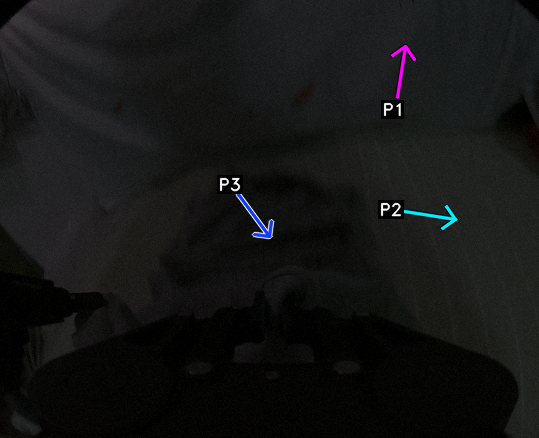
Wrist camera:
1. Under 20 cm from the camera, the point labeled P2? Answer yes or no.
no
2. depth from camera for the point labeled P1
30.1 cm, roughly.
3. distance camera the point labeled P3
32.9 cm, roughly.
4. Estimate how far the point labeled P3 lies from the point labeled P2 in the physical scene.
About 25.5 cm.
